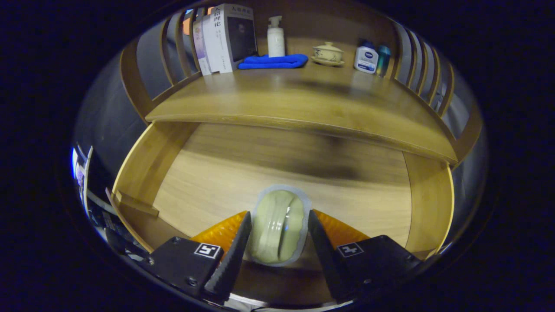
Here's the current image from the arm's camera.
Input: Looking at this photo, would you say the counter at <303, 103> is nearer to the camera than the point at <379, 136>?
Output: Nope
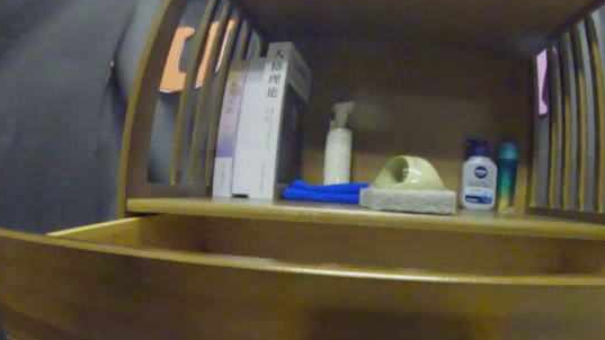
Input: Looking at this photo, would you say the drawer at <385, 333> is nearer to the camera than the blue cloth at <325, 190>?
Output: Yep
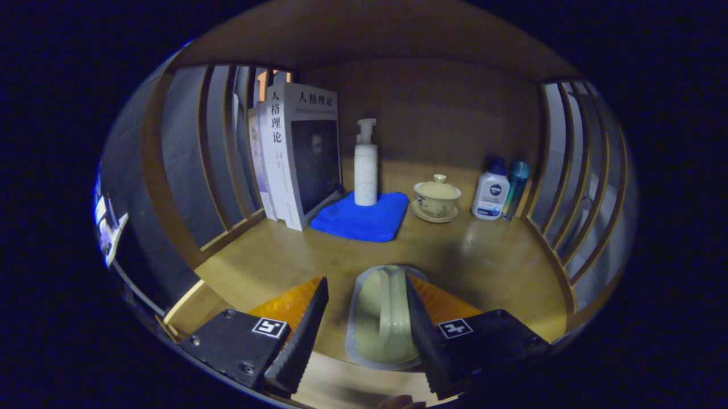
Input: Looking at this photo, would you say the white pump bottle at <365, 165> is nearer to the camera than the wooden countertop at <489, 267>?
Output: Nope
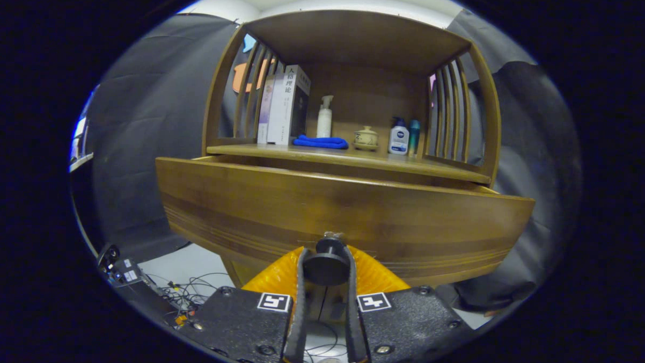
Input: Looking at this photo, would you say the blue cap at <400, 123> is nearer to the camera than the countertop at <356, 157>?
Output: Nope
